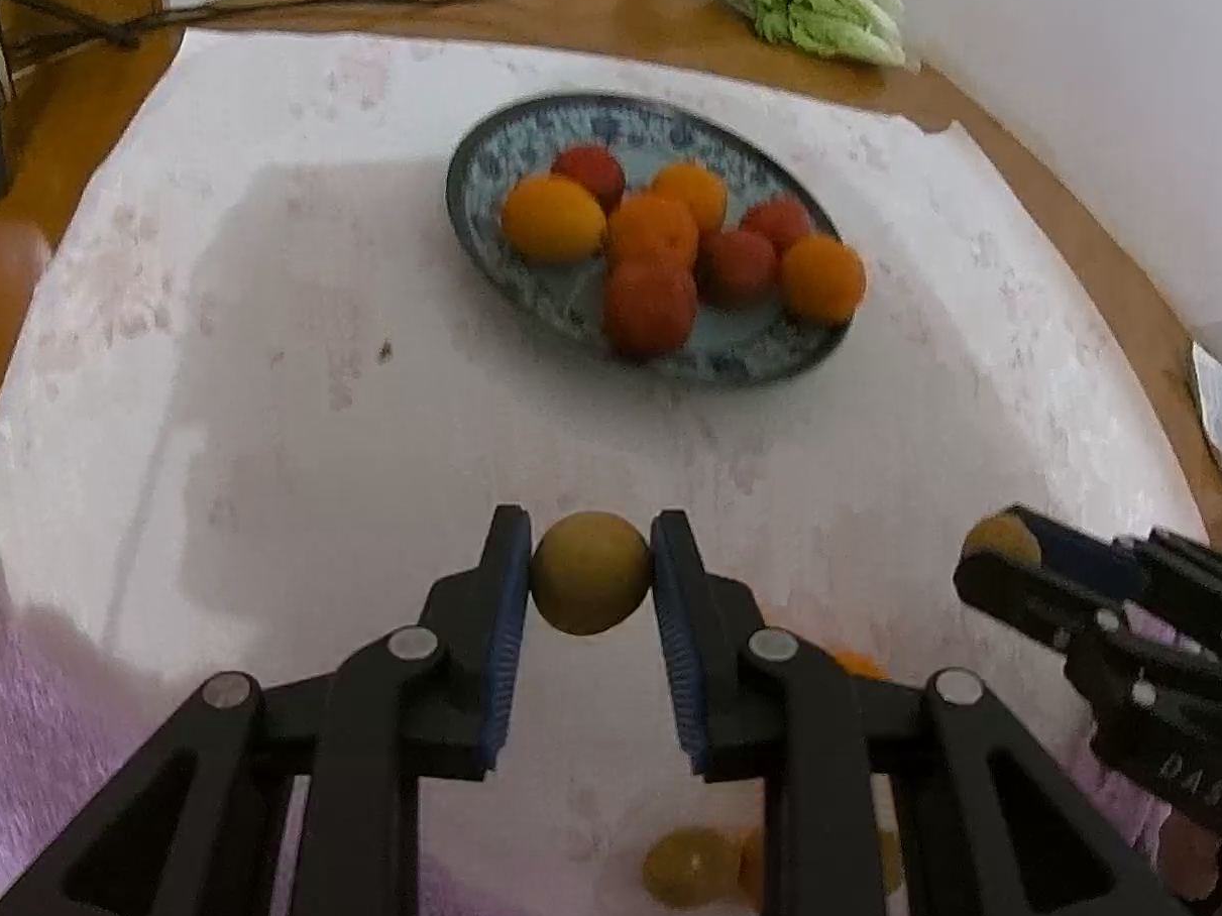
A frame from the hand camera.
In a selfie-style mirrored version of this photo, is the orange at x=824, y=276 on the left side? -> yes
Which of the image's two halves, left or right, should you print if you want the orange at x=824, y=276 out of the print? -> left
